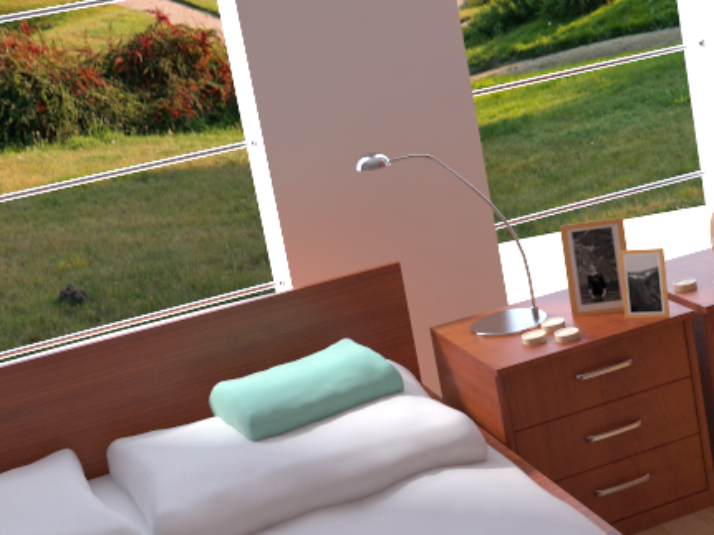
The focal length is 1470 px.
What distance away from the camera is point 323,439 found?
9.00ft

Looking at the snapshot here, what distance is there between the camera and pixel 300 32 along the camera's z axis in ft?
10.9

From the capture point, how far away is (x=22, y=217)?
528cm

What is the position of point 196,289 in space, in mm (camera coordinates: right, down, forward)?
(-579, 74, 5500)

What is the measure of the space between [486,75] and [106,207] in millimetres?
1457

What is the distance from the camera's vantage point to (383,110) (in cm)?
340

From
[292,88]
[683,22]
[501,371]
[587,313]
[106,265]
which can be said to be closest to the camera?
[501,371]

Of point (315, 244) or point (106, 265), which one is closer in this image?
point (315, 244)

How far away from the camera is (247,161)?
17.9ft

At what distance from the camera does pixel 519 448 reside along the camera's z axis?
287 cm

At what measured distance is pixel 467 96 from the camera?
345 centimetres

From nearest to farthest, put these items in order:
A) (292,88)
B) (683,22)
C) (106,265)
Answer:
(292,88) < (683,22) < (106,265)

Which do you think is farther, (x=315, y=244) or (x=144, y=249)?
(x=144, y=249)

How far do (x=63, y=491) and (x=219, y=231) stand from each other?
2.75m

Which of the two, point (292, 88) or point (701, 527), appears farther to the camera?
point (292, 88)

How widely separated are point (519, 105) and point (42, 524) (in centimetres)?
325

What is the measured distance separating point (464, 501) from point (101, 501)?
770mm

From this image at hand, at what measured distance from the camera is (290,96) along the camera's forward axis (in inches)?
131

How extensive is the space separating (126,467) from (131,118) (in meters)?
2.62

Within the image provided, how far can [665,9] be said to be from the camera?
17.8 ft

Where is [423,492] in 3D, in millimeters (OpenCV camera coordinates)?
(117, 390, 2591)

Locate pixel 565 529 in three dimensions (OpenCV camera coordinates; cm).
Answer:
(33, 42, 235)

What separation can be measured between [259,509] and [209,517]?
3.3 inches
